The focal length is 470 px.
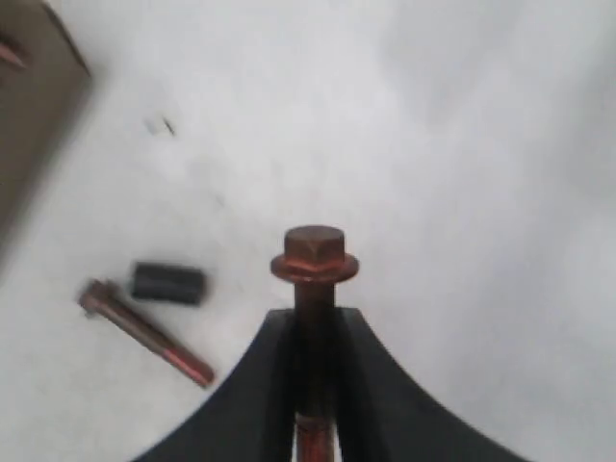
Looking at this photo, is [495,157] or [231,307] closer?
[231,307]

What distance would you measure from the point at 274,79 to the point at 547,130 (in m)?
0.213

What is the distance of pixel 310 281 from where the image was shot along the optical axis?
0.098 m

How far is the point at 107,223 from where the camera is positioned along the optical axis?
0.975 ft

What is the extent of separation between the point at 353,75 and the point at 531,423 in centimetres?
26.3

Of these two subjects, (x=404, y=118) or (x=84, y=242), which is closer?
(x=84, y=242)

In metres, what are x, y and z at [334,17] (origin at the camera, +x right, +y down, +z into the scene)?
(0.020, -0.149, 0.370)

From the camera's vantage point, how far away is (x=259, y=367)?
87mm

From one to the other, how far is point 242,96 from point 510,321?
0.787 ft

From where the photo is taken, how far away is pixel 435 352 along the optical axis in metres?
0.304

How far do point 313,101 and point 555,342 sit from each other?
0.767 ft

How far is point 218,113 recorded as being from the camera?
0.332 m

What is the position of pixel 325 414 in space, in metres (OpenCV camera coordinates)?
(0.004, 0.046, 0.108)

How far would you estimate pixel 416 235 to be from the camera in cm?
32.8

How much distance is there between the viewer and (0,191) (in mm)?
285

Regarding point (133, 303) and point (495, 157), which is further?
point (495, 157)

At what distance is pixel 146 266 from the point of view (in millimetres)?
292

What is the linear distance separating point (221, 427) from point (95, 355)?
23.6cm

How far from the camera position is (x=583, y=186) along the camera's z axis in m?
0.362

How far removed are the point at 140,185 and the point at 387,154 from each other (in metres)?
0.171

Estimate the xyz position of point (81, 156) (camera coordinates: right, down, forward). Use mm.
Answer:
(-146, -35, 308)
